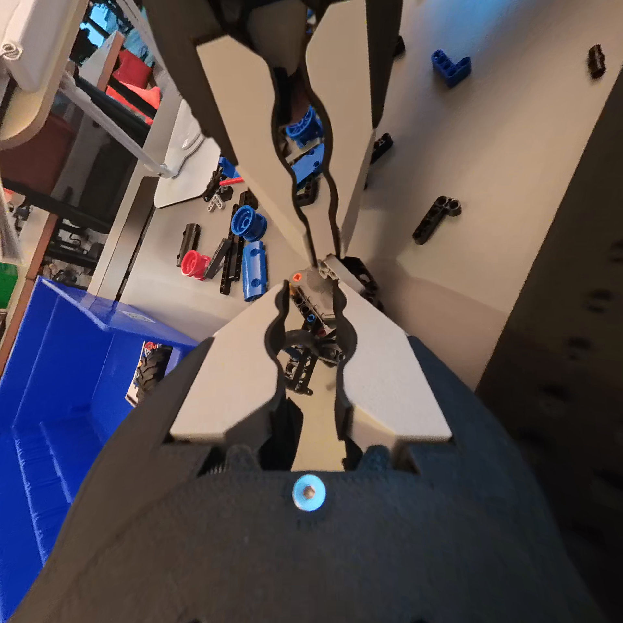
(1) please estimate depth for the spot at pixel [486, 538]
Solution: 0.044m
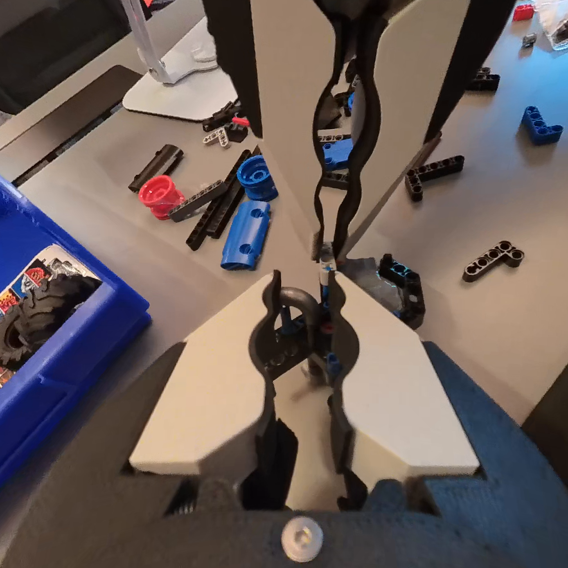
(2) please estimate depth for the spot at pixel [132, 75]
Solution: 0.466m
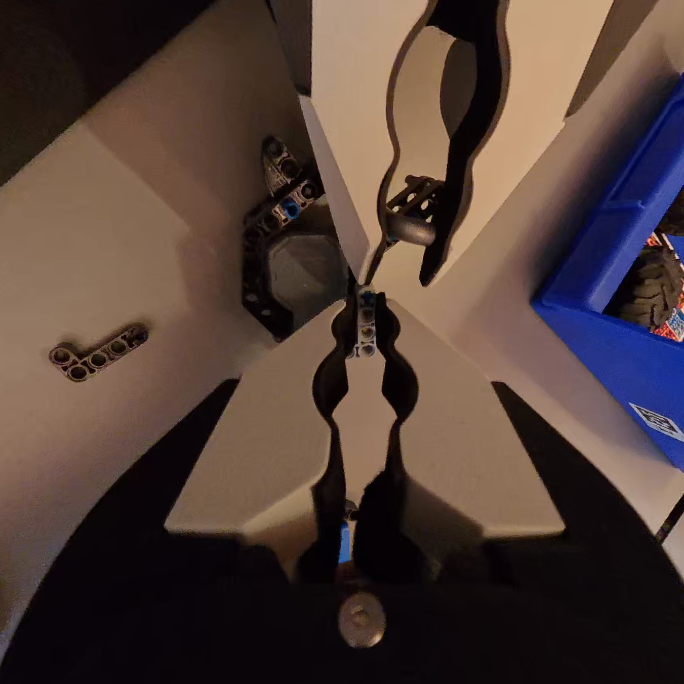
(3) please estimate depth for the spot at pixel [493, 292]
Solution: 0.231m
